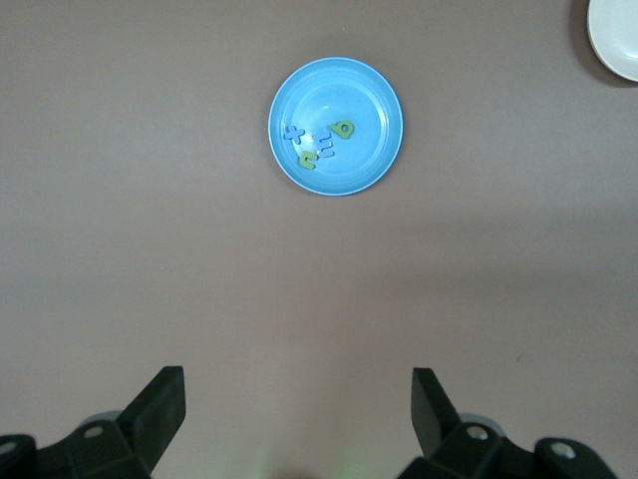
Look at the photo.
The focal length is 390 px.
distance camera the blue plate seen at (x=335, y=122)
Maybe 58.8 cm.
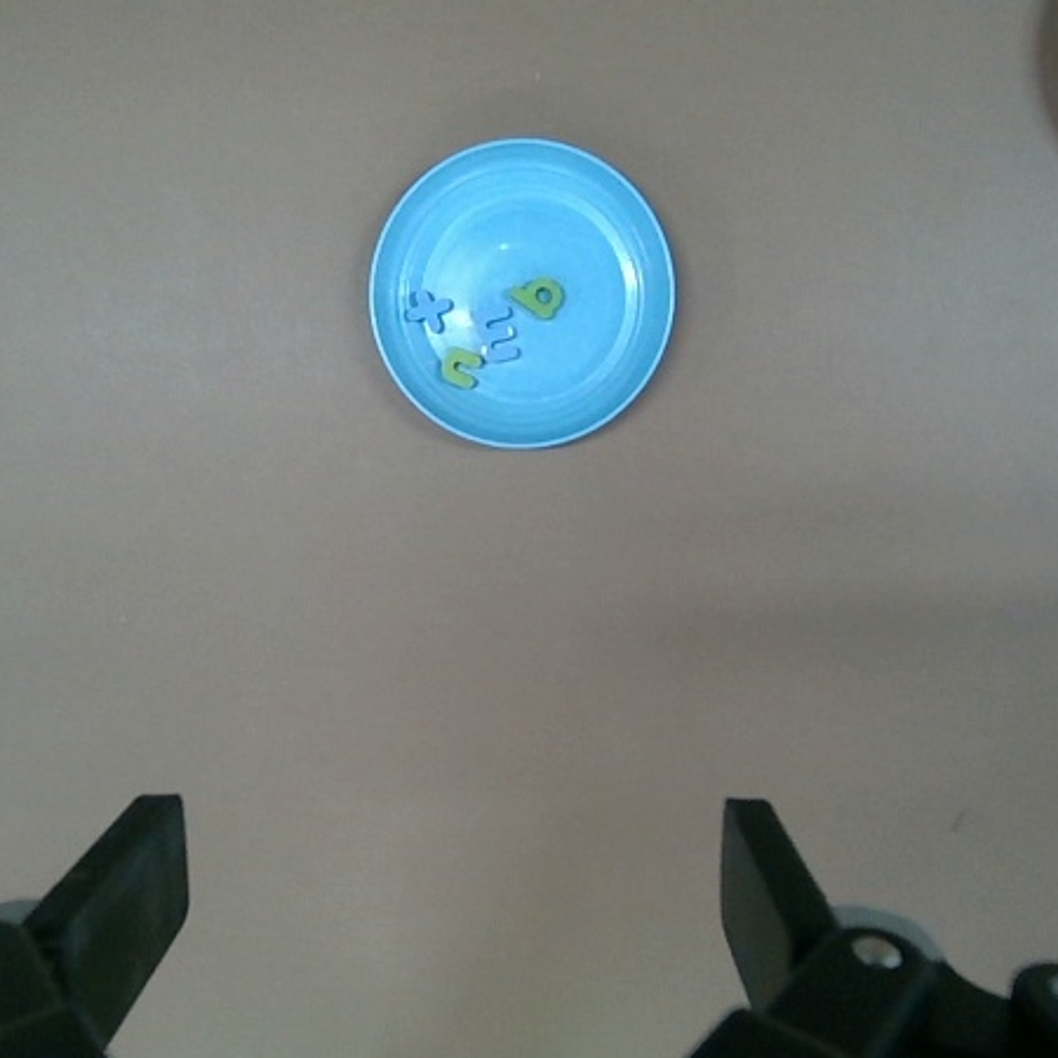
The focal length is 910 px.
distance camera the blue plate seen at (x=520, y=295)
Maybe 61.2 cm.
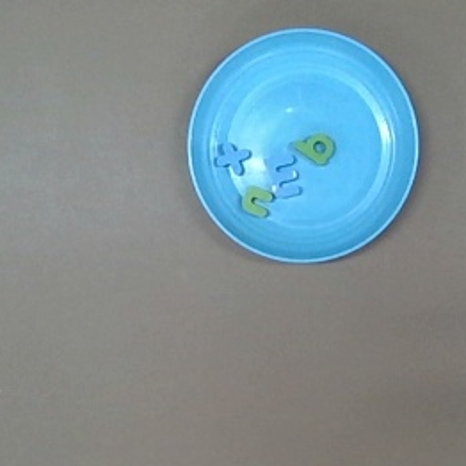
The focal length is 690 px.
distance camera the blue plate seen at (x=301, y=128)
Maybe 61.1 cm.
